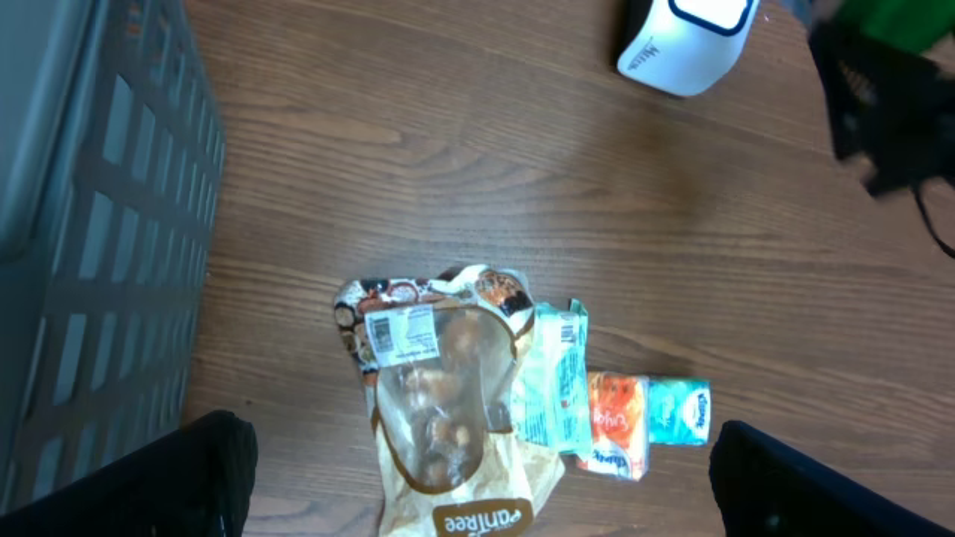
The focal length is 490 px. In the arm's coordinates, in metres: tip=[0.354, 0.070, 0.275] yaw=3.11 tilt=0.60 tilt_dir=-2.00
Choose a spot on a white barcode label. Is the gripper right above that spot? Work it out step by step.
White barcode label: pixel (403, 337)
Going straight down, the gripper lands at: (382, 349)
Error right in the image ≈ 0.014 m
Error up in the image ≈ 0.008 m
Image right, in the arm's axes = (cos(yaw), sin(yaw)) = (cos(3.11), sin(3.11)) = (-1.000, 0.032)
Image up, in the arm's axes = (-sin(yaw), cos(yaw)) = (-0.032, -1.000)
Move = error right · image right + error up · image up = 0.014 · (-1.000, 0.032) + 0.008 · (-0.032, -1.000) = (-0.014, -0.008) m
Target = tip + move = (0.354, 0.070) + (-0.014, -0.008) = (0.340, 0.062) m
Length of the move = √((-0.014)² + (-0.008)²) = 0.016 m
Lined up (within 0.02 m)? 0.016 < 0.02, so yes
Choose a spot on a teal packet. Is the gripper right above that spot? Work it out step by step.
Teal packet: pixel (681, 403)
Going straight down, the gripper lands at: (382, 349)
Error right in the image ≈ 0.245 m
Error up in the image ≈ -0.046 m
Image right, in the arm's axes = (cos(yaw), sin(yaw)) = (cos(3.11), sin(3.11)) = (-1.000, 0.032)
Image up, in the arm's axes = (-sin(yaw), cos(yaw)) = (-0.032, -1.000)
Move = error right · image right + error up · image up = 0.245 · (-1.000, 0.032) + (-0.046) · (-0.032, -1.000) = (-0.244, 0.054) m
Target = tip + move = (0.354, 0.070) + (-0.244, 0.054) = (0.110, 0.124) m
Length of the move = √((-0.244)² + 0.054²) = 0.250 m
Lined up (within 0.02 m)? 0.250 ≥ 0.02, so no
